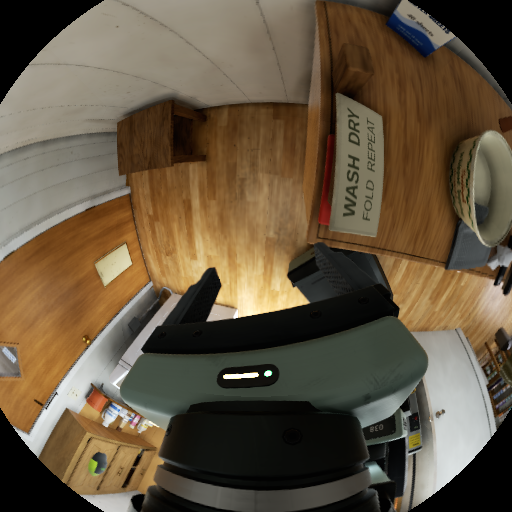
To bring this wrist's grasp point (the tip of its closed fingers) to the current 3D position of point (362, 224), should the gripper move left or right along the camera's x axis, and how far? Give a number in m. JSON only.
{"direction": "right", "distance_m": 0.113}

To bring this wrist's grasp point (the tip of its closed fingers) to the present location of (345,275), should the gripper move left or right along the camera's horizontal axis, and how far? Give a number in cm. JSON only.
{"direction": "right", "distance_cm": 4.6}

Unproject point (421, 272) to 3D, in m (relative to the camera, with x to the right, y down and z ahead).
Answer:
(1.247, 0.124, 0.939)

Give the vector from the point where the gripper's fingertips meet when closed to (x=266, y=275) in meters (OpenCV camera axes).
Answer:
(0.064, 0.128, 1.076)

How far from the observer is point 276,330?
0.062 metres

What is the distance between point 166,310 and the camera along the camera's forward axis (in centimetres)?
139.0

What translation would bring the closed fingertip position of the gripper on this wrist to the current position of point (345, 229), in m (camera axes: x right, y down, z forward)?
(0.088, -0.039, -0.007)

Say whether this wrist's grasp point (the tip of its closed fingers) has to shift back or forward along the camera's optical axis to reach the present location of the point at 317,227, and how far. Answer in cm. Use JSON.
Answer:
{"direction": "forward", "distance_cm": 7.4}

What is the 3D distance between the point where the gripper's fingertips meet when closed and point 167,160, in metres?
0.763

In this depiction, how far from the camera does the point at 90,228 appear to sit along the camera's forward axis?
0.878 metres

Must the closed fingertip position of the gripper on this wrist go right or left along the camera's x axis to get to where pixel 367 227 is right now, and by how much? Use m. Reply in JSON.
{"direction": "right", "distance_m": 0.122}

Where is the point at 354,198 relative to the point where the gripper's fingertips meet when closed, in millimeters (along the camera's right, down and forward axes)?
(98, -73, -16)

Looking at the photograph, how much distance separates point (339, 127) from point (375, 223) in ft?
0.395

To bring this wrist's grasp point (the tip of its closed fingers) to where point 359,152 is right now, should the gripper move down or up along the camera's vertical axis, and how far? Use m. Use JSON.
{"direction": "up", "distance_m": 0.127}

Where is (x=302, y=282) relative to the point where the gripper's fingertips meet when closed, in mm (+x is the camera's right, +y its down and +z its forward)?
(230, 127, 714)

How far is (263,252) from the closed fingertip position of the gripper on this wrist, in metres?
0.994

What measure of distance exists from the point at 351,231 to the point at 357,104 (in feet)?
0.530

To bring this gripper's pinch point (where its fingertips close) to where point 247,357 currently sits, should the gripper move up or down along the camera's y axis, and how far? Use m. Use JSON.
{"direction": "down", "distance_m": 0.023}

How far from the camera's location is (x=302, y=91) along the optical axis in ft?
1.736

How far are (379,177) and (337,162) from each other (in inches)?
2.60
